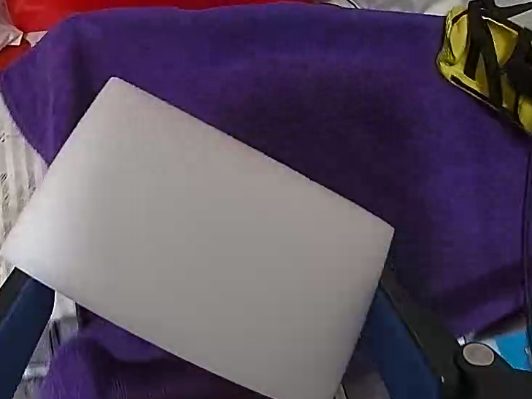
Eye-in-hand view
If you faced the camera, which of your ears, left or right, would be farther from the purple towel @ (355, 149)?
right
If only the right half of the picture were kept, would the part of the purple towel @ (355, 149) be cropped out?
no
